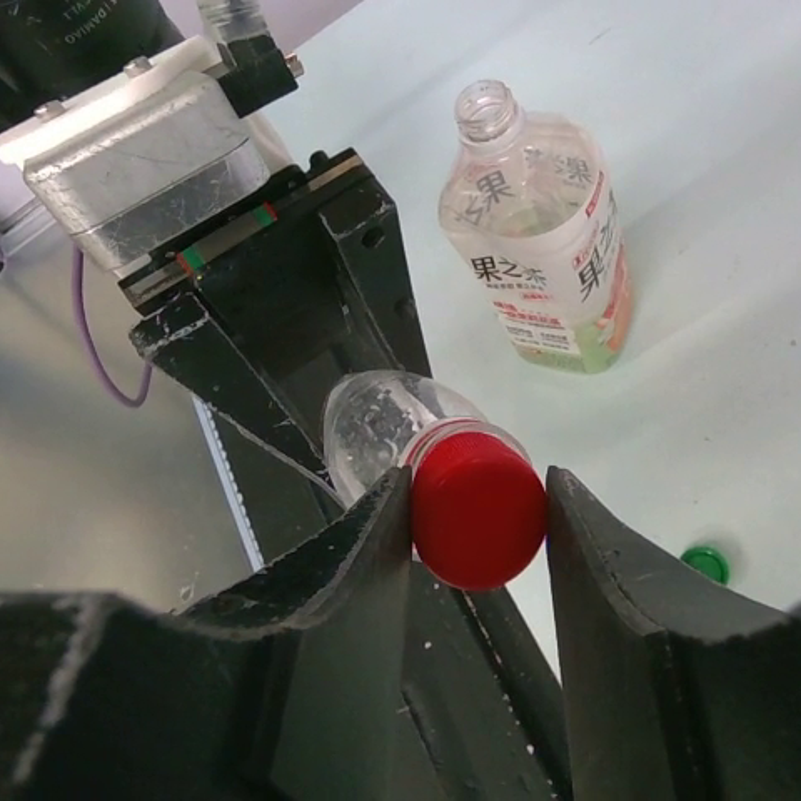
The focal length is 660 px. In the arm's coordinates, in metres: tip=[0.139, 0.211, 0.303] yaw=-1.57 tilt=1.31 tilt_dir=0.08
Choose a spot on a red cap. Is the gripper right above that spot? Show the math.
Red cap: at (478, 506)
Where the gripper would land: (479, 478)
Error right in the image ≈ 0.003 m
Error up in the image ≈ -0.010 m
Image right, in the arm's axes = (cos(yaw), sin(yaw)) = (cos(-1.57), sin(-1.57)) = (0.001, -1.000)
Image up, in the arm's axes = (-sin(yaw), cos(yaw)) = (1.000, 0.001)
Move = error right × image right + error up × image up = 0.003 × (0.001, -1.000) + (-0.010) × (1.000, 0.001) = (-0.010, -0.003) m
Target = tip + move = (0.139, 0.211) + (-0.010, -0.003) = (0.129, 0.208) m
Distance to move = √((-0.010)² + (-0.003)²) = 0.010 m
Lined up (within 0.02 m)? 0.010 < 0.02, so yes
